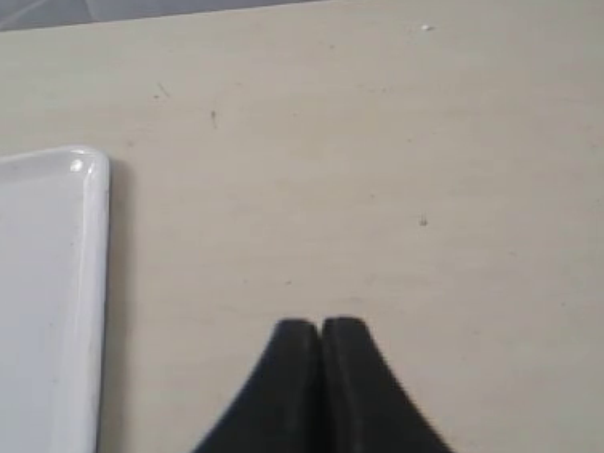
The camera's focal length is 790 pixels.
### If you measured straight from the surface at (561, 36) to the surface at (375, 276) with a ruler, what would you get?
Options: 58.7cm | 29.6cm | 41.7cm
29.6cm

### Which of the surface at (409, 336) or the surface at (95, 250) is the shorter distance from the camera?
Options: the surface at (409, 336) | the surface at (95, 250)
the surface at (409, 336)

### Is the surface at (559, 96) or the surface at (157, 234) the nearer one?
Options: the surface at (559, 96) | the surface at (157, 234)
the surface at (157, 234)

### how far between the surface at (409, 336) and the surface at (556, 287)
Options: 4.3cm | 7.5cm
7.5cm

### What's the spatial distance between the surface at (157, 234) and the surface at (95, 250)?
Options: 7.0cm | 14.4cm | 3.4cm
3.4cm

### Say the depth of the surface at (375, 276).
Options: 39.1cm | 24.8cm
39.1cm

